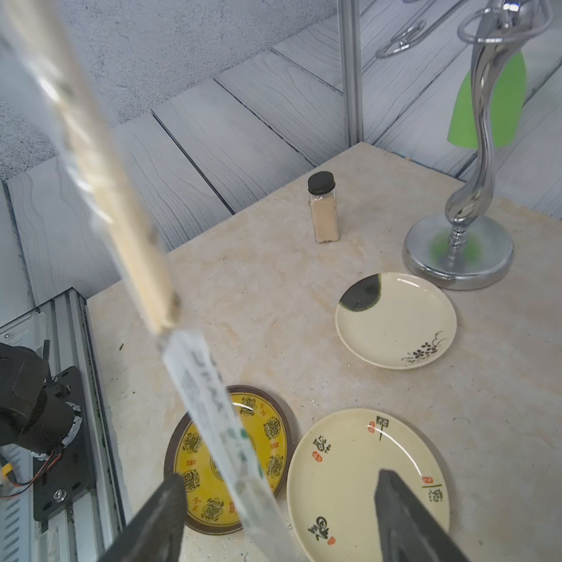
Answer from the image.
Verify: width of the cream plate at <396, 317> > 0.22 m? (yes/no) No.
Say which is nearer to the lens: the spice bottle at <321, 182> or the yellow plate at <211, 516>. The yellow plate.
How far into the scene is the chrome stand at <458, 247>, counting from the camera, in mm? ~454 mm.
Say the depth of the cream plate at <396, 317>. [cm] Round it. ~43 cm.
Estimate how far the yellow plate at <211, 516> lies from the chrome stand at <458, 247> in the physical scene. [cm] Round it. ~45 cm.
